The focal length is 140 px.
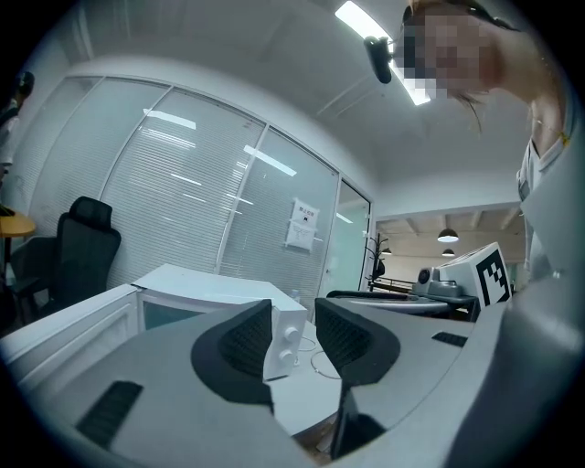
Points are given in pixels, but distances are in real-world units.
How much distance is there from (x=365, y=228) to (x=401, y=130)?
6.328 feet

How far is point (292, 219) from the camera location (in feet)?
4.231

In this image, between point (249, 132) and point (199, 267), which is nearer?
point (199, 267)

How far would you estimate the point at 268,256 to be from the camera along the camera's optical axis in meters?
1.155

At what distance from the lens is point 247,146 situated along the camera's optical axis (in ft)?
3.524

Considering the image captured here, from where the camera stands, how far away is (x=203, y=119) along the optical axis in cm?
85.5

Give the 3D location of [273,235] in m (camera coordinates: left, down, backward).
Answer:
(0.173, 0.027, -1.189)

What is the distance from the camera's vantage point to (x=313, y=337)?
59.0cm

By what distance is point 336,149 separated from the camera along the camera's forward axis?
1.700 metres

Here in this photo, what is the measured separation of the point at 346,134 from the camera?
186.5 centimetres

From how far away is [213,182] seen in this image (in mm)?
930

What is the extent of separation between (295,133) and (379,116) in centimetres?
164.8

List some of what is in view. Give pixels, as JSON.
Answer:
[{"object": "black office chair", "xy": [77, 256]}]

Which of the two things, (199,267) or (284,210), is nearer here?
(199,267)

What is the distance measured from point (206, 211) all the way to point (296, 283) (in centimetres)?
101.9

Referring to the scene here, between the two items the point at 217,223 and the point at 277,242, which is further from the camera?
the point at 277,242

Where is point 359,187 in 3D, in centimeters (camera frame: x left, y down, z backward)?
(-100.7, -68.0, -193.2)

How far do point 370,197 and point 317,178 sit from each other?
1.186 metres
